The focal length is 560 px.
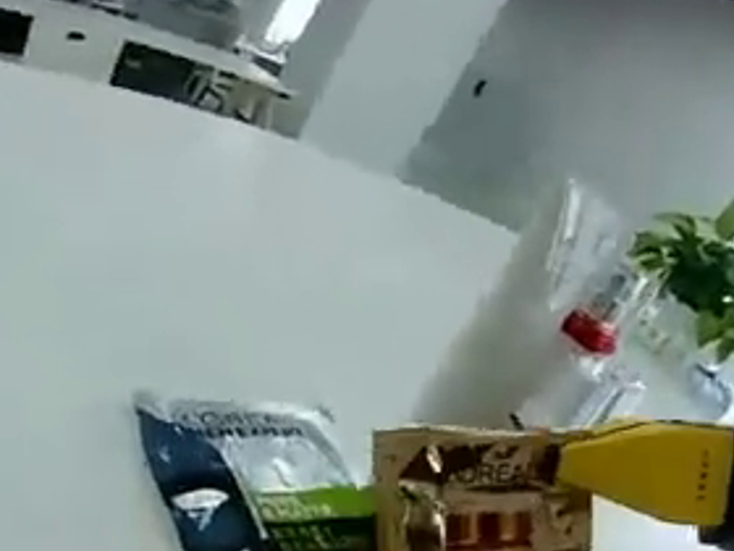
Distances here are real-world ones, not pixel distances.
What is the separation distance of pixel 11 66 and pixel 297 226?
0.610 m

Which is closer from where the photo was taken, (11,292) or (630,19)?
(11,292)

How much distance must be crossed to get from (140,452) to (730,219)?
48.06 inches

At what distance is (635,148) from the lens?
8.306ft

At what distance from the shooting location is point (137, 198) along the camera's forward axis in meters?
0.468

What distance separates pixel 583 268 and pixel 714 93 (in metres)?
2.750

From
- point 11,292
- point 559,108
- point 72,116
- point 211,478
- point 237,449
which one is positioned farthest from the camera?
point 559,108

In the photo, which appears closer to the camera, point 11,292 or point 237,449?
point 237,449

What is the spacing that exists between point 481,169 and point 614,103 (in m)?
0.916

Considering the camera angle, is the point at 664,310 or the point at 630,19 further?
the point at 630,19

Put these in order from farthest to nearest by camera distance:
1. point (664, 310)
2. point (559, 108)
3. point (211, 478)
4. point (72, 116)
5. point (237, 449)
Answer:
point (559, 108) → point (664, 310) → point (72, 116) → point (237, 449) → point (211, 478)

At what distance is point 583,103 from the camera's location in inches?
110.94

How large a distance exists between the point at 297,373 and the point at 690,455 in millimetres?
255

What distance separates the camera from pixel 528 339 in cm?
23.7

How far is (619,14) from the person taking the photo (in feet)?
8.991

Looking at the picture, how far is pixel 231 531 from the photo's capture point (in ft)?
0.651

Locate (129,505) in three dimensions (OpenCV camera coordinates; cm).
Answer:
(-9.5, 8.7, 19.0)

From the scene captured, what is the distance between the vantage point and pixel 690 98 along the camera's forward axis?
92.52 inches

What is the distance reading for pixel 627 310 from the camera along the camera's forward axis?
25.7 cm

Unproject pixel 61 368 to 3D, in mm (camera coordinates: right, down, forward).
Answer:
(-150, 40, 239)

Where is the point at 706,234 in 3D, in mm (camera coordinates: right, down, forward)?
(750, -119, 1071)

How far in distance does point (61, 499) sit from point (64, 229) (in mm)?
240

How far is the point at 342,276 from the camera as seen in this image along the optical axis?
52.6 centimetres
